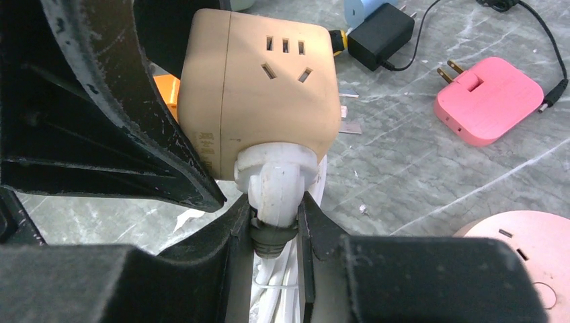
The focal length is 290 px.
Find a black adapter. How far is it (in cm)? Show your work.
Location: (378, 37)
Edges: (364, 21), (397, 50)
Apparent span = sqrt((397 - 364)^2 + (50 - 21)^2) = 44 px
Physical span ≈ 3.9 cm
Depth = focal length * physical span / apparent span = 290 * 3.9 / 44 = 25.7 cm
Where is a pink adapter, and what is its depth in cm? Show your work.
Location: (491, 97)
Edges: (448, 63), (514, 125)
Apparent span = sqrt((514 - 448)^2 + (125 - 63)^2) = 91 px
Physical span ≈ 7.3 cm
Depth = focal length * physical span / apparent span = 290 * 7.3 / 91 = 23.3 cm
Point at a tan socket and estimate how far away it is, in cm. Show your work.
Location: (258, 97)
Edges: (180, 88), (339, 112)
Apparent span = sqrt((339 - 180)^2 + (112 - 88)^2) = 161 px
Physical span ≈ 5.8 cm
Depth = focal length * physical span / apparent span = 290 * 5.8 / 161 = 10.4 cm
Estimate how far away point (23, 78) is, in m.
0.06
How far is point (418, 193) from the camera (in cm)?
22.9
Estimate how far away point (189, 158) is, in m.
0.10
